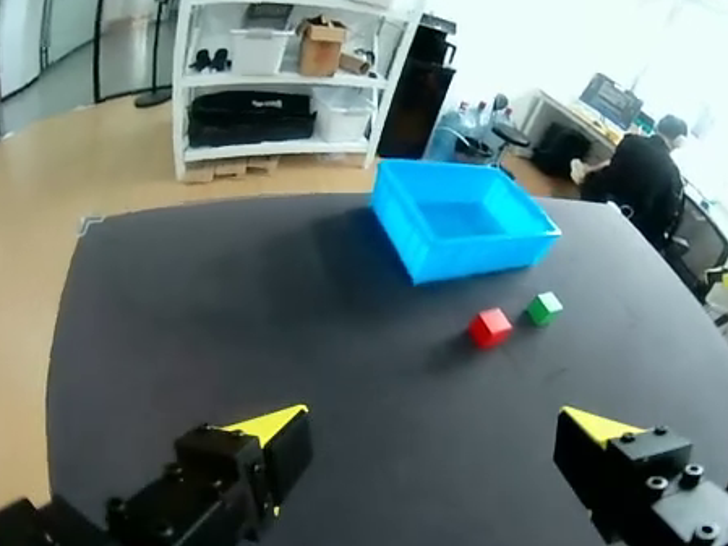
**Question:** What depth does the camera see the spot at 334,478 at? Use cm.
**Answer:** 23.4 cm

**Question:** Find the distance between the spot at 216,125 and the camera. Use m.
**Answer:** 1.544 m

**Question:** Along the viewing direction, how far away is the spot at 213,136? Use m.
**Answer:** 1.570 m

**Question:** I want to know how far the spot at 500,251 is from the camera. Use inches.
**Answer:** 15.9 in

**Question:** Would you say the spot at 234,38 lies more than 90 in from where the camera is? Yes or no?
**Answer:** no

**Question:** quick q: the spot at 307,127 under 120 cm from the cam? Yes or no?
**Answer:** no

